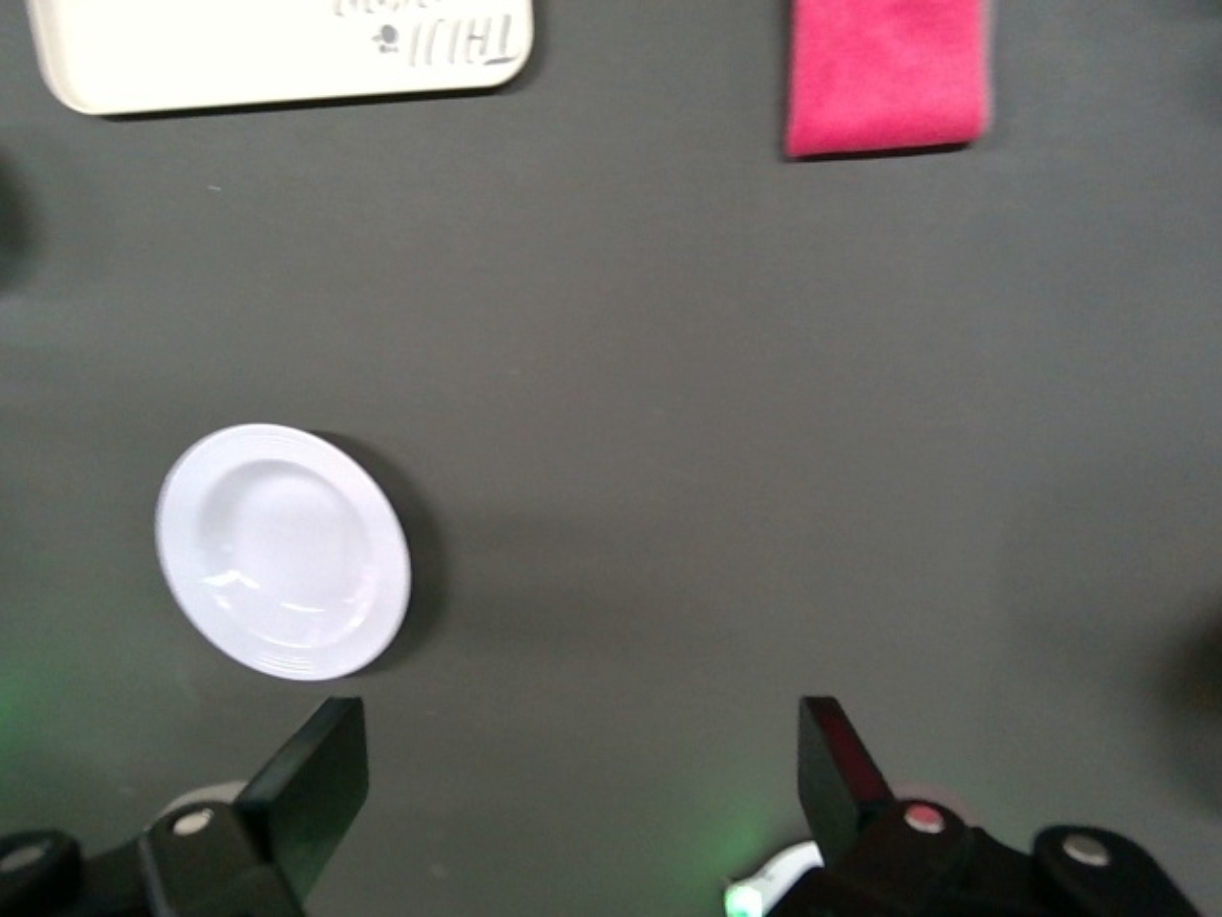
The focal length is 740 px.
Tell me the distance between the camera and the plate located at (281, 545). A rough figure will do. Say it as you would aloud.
twenty-five inches
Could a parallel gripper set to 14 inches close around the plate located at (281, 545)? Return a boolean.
true
